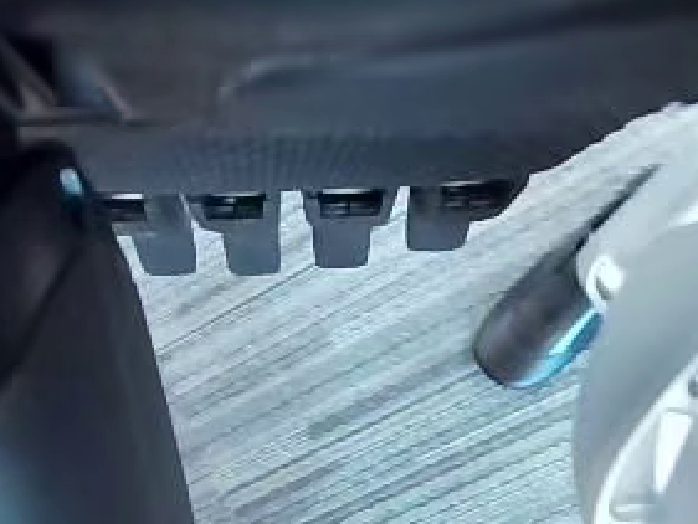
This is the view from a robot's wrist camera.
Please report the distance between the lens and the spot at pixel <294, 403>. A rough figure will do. about 25 in
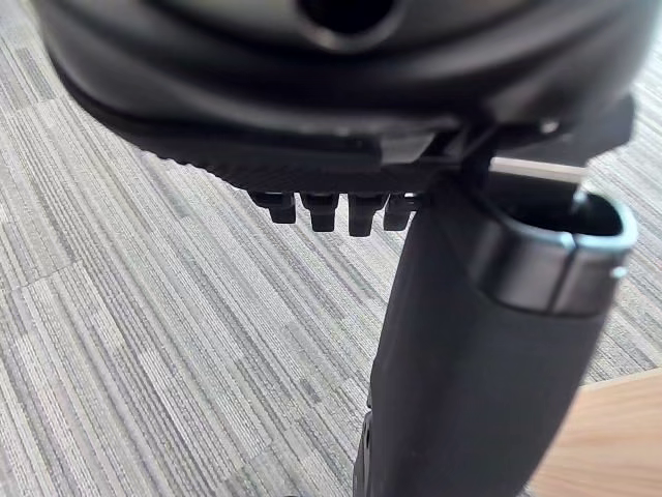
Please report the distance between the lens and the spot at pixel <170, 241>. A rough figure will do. about 24 in
